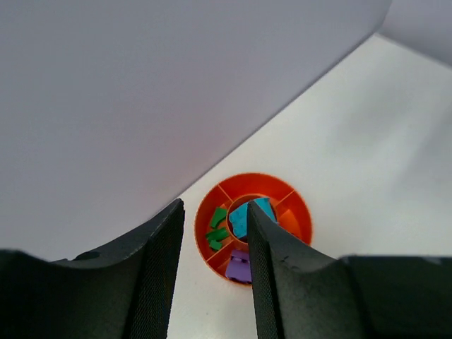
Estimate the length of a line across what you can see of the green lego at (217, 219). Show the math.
Actual span ≈ 3.1 cm
Endpoints: (214, 228), (222, 208)
Apparent span = √((222 − 214)² + (228 − 208)²) = 22 px
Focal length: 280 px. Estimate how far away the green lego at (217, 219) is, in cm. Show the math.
Depth = focal length × actual span / apparent span = 280 × 3.1 / 22 = 39.5 cm
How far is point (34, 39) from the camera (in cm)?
18.7
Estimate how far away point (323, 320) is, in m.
0.039
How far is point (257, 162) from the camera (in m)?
0.509
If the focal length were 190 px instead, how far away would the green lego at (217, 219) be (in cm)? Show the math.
Depth = focal length × actual span / apparent span = 190 × 3.1 / 22 = 26.8 cm
